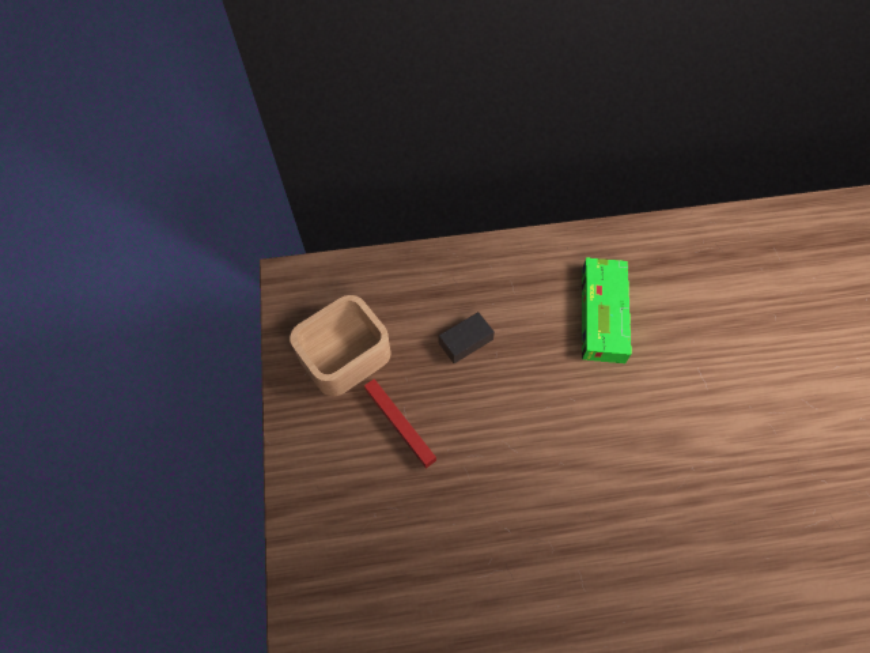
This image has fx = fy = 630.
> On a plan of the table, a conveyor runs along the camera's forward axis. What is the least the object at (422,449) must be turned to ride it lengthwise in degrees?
37
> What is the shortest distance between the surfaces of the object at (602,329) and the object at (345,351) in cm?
24.0
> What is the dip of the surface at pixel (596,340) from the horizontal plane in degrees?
0
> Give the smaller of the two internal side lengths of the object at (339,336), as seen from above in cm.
7.2
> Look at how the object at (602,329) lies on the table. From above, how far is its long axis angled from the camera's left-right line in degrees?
84
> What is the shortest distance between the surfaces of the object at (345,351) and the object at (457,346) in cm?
6.2
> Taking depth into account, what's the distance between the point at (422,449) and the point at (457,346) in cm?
13.5
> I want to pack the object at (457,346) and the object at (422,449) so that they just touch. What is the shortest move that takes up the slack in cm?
9.3
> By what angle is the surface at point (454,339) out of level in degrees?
1
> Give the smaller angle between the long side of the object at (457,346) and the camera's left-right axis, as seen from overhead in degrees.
34
